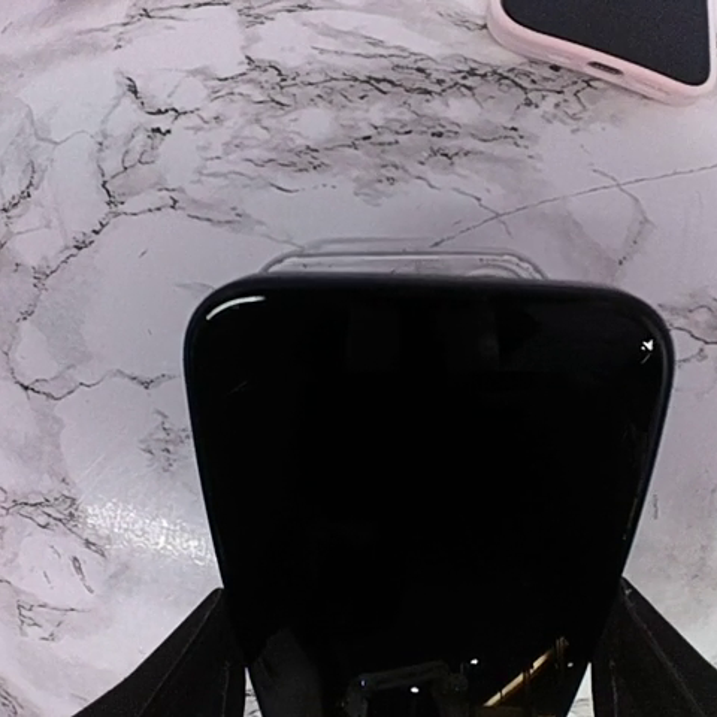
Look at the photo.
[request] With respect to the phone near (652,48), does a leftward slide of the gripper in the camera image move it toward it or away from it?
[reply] away from it
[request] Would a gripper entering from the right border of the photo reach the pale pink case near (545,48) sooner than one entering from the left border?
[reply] yes
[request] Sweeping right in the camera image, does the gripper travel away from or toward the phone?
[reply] toward
